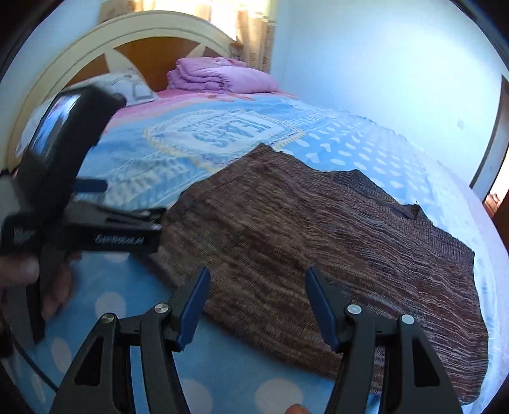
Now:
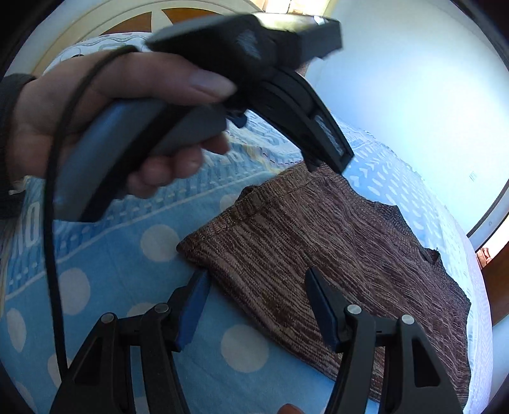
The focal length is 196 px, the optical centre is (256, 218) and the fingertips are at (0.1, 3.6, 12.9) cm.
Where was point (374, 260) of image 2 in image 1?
[323, 228]
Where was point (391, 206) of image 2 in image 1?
[349, 171]
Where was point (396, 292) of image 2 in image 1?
[352, 257]
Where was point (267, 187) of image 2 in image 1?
[194, 187]
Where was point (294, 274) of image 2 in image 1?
[221, 254]
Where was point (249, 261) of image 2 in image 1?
[180, 250]
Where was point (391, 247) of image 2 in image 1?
[348, 211]
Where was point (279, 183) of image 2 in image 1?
[208, 181]
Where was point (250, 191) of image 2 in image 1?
[182, 194]
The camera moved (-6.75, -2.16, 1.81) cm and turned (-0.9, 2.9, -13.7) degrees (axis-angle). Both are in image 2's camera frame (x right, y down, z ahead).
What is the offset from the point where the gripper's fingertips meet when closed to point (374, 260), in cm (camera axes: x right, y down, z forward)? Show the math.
Same point in image 1: (323, 228)
Lens distortion: too large to triangulate
Estimated depth ≈ 16.8 cm
Right of the camera ≈ 11.8 cm
Down from the camera ≈ 4.2 cm
Offset = (right, down, depth) - fingertips = (11.8, 4.2, 16.8) - (0.1, 3.6, 12.9) = (11.7, 0.6, 3.9) cm
If I closed now, would that point be between the fingertips? no
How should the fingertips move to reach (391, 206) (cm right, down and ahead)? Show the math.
Same point in image 1: (349, 171)
Lens distortion: too large to triangulate
Estimated depth ≈ 25.1 cm
Right of the camera ≈ 20.8 cm
Down from the camera ≈ -1.9 cm
Offset = (right, down, depth) - fingertips = (20.8, -1.9, 25.1) - (0.1, 3.6, 12.9) = (20.7, -5.5, 12.2) cm
If I closed now, would that point be between the fingertips? no
